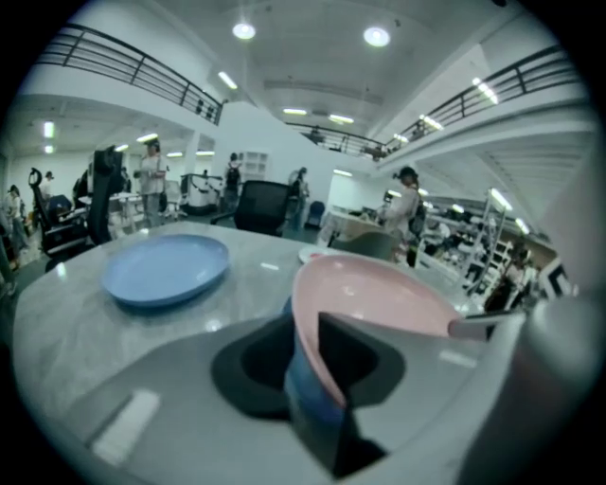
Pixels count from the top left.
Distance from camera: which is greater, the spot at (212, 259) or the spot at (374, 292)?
The spot at (212, 259).

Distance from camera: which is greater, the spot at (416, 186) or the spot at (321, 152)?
The spot at (321, 152).

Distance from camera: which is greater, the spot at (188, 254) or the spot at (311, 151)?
The spot at (311, 151).

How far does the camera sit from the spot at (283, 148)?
11.6 feet.

